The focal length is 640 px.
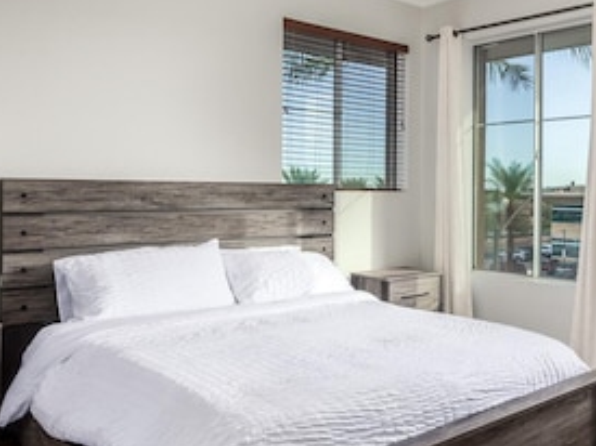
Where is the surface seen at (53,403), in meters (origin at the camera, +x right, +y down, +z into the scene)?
(-0.91, 0.69, 2.70)

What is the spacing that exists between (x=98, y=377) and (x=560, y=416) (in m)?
1.81

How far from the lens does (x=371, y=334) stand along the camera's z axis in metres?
2.81

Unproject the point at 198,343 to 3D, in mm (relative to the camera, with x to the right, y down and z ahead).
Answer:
(-379, 479, 2716)

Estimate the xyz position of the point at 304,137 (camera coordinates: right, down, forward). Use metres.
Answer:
(0.07, -0.59, 4.42)

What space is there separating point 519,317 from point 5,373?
10.2 ft

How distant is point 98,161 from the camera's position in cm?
366

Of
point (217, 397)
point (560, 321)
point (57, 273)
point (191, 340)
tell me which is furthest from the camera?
point (560, 321)

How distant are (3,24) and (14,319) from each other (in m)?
1.43

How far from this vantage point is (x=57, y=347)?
293 cm

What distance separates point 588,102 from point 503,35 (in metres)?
0.86

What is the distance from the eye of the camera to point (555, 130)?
4.18 metres

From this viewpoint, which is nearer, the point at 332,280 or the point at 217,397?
the point at 217,397

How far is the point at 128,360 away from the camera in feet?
8.18

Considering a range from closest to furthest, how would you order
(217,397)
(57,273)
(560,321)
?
1. (217,397)
2. (57,273)
3. (560,321)

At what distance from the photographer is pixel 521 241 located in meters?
4.45

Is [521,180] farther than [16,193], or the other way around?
[521,180]

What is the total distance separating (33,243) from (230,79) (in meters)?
1.48

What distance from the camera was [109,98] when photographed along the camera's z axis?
12.1ft

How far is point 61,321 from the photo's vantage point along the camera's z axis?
3327 millimetres

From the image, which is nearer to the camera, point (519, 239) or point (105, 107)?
point (105, 107)

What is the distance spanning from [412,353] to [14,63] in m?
2.43

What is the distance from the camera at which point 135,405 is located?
222 centimetres
